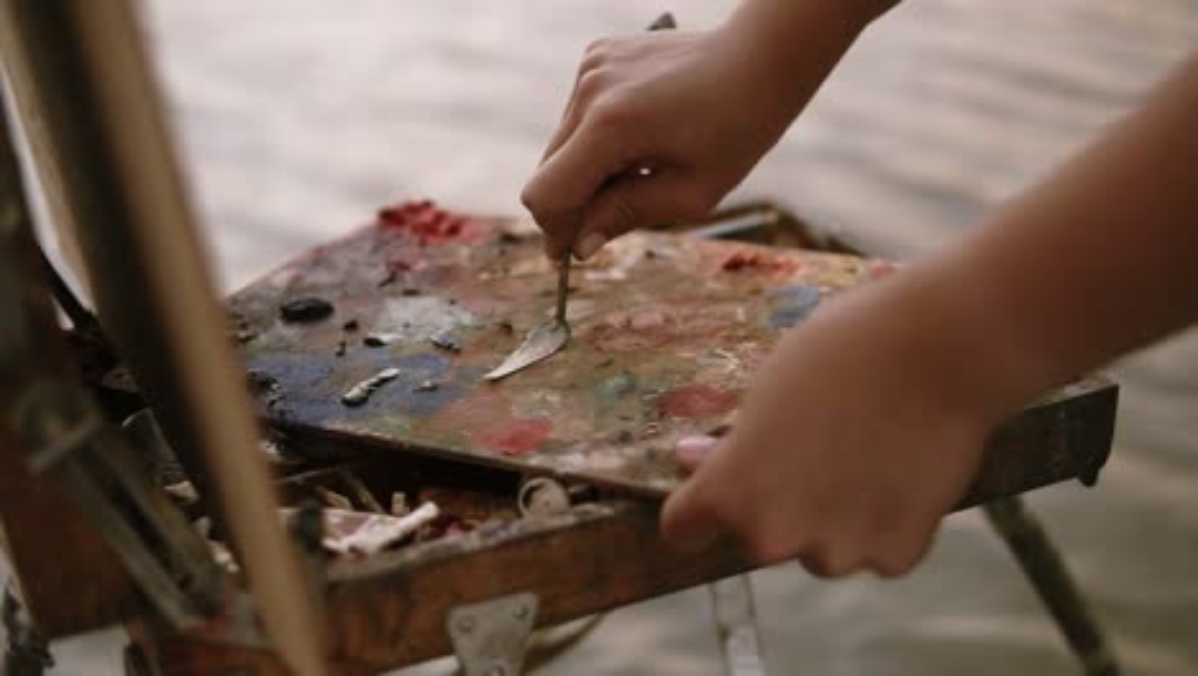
measured depth of point 682,305 ... 4 ft.
lens-to-wooden palette distance ... 4 ft.
point 633,78 camera distance ... 4 ft.
point 584,331 depth from viewpoint ... 4 ft.
measured depth of point 728,272 ... 4 ft.
